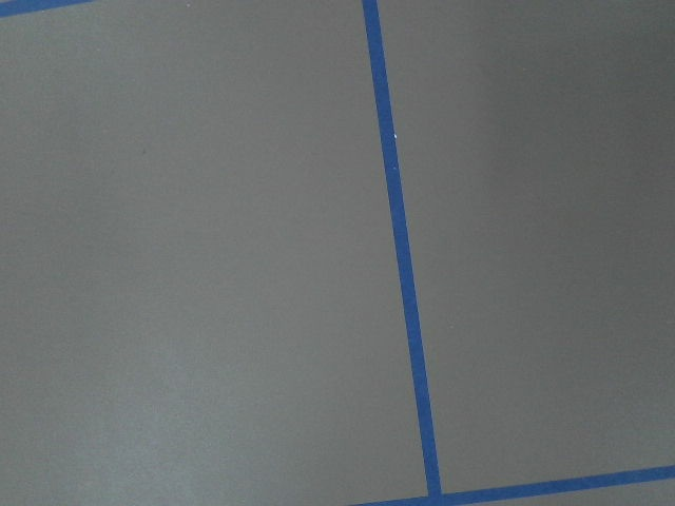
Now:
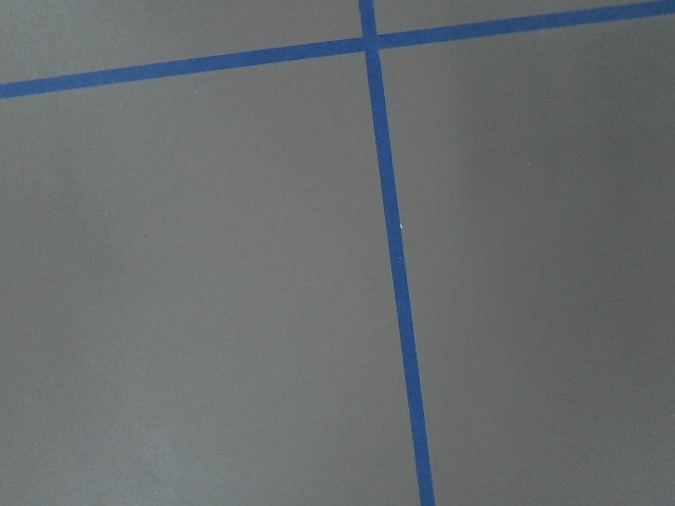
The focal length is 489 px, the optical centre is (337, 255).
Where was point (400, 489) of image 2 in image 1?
[397, 392]
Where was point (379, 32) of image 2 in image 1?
out of view
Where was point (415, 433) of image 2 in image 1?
[410, 339]
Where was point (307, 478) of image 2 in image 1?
[307, 382]
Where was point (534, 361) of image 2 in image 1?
[528, 266]
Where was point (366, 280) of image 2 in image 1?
[361, 190]
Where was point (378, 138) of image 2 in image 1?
[370, 45]
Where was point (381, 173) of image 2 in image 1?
[374, 81]
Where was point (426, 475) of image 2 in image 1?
[422, 379]
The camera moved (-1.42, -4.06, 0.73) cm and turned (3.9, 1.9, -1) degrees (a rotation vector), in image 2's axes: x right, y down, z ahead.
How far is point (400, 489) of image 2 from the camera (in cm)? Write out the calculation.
Same point in image 1: (397, 392)
Lens distortion: small
With the camera's turn undone = (397, 392) rotated by (-3.9, -1.9, 1) degrees = (379, 429)
Parallax in y = 429 - 489 = -60 px
Pixels from centre = 429 - 255 = 174 px
Depth = (focal length * move down - pixels from centre * move ahead) / parallax = (489 * (-4.06) - 174 * 0.73) / (-60) = (-1985.34 - 127.02) / (-60) = -2112.36 / (-60) = 35.2 cm
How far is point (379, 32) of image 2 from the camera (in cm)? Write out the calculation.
Same point in image 1: out of view, so can't triangulate
Depth ≈ 33.9 cm
